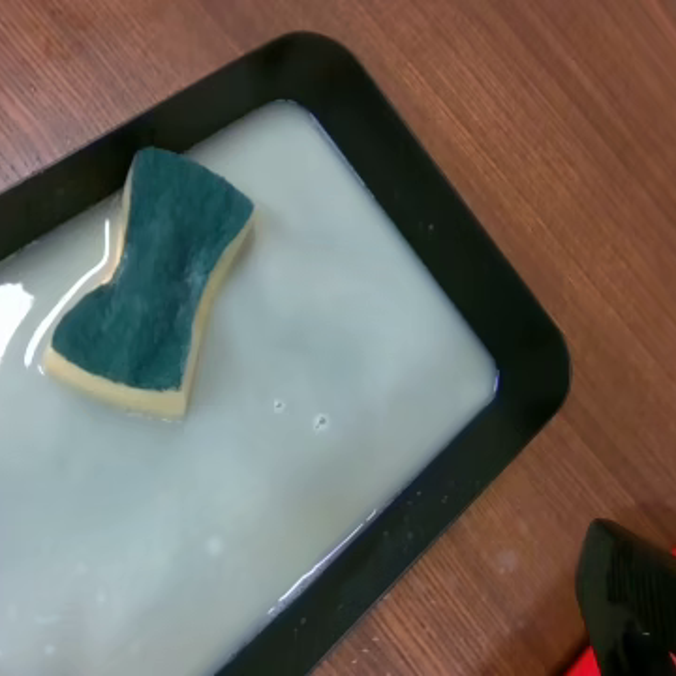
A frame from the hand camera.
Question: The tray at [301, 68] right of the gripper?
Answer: yes

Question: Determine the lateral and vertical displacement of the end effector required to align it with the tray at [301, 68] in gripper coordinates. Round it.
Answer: It's 1 cm to the right and 6 cm up in the gripper's frame.

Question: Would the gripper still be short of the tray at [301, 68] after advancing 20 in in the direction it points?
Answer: no

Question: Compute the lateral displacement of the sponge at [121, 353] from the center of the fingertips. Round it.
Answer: Looks like 5 cm to the left.

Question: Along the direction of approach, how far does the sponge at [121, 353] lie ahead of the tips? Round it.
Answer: Roughly 12 cm.

